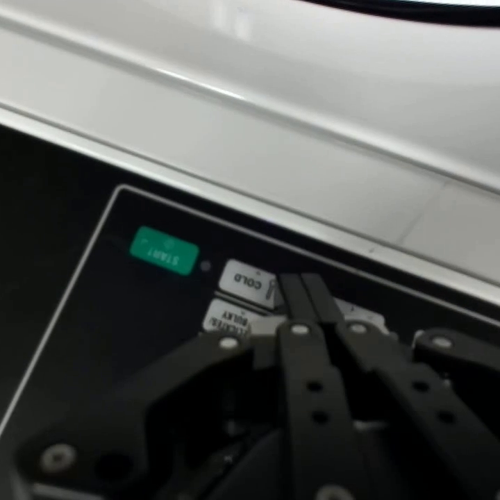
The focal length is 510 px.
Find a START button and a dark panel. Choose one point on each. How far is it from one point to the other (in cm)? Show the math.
START button: pixel (164, 251), depth ≈ 18.6 cm
Dark panel: pixel (124, 298), depth ≈ 17.9 cm
Offset across the image ≈ 2.1 cm
Depth offset = 18.6 - 17.9 = 0.7 cm
Distance = sqrt(offset across the image^2 + depth offset^2) = sqrt(2.1^2 + 0.7^2) = 2.2 cm
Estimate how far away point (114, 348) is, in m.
0.173
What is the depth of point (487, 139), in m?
0.214
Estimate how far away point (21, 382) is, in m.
0.169
